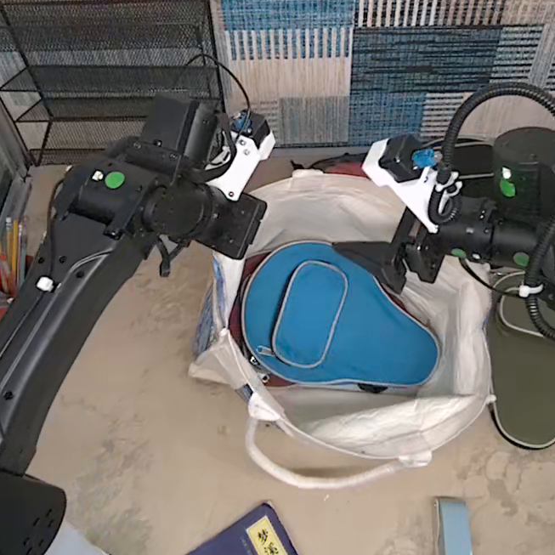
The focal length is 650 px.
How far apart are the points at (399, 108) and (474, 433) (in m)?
0.595
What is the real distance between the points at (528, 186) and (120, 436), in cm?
66.5
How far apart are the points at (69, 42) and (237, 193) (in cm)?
59.4
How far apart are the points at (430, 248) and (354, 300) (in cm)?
31.2
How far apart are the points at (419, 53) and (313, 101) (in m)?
0.209
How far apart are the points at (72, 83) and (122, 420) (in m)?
0.583
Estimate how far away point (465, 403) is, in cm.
70.6
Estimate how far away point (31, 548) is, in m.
0.456
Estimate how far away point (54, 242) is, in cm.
48.4
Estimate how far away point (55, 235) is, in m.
0.488
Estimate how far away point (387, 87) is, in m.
1.169
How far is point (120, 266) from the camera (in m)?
0.483
